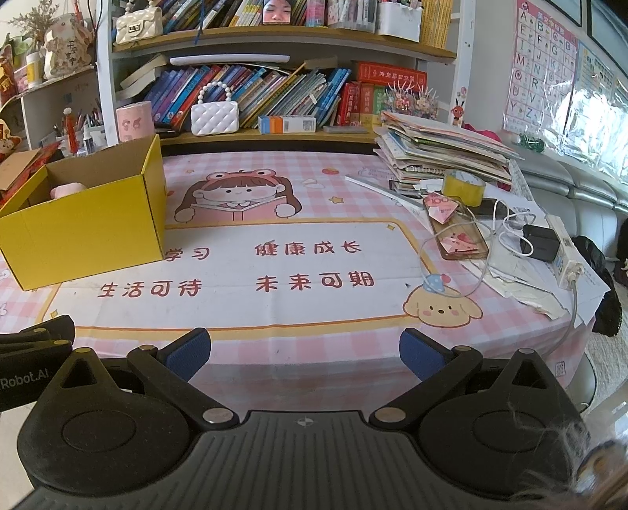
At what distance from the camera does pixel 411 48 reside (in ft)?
1.937

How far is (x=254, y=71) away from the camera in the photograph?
65.2 cm

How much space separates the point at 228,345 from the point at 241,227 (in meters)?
0.204

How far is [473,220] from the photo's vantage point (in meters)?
0.428

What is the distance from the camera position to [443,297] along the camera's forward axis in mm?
324

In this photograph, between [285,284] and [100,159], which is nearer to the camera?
[285,284]

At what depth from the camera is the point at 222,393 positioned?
0.252 meters

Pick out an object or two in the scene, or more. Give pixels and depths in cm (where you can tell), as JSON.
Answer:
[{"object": "power strip", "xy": [565, 254]}, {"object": "yellow tape roll", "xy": [463, 186], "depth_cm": 47.4}]

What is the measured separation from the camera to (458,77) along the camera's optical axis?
59.9 cm

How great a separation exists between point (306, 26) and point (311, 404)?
76.1 centimetres

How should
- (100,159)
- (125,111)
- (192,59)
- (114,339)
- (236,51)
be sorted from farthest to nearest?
1. (236,51)
2. (192,59)
3. (125,111)
4. (100,159)
5. (114,339)

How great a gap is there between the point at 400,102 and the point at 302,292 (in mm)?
640

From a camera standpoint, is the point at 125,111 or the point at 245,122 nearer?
the point at 125,111

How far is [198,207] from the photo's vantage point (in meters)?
0.461

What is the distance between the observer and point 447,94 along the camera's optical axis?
665mm

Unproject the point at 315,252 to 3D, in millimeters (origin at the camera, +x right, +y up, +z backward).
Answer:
(14, 11, -379)

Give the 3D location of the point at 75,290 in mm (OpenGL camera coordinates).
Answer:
(-294, -38, -292)

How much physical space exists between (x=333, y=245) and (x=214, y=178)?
31.2cm
